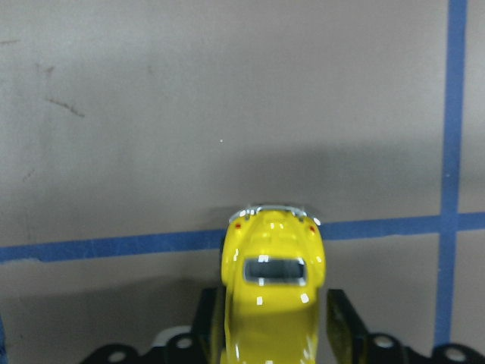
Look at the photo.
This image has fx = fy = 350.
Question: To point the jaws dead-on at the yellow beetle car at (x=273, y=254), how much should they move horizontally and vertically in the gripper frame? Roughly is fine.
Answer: right by 0 cm / up by 3 cm

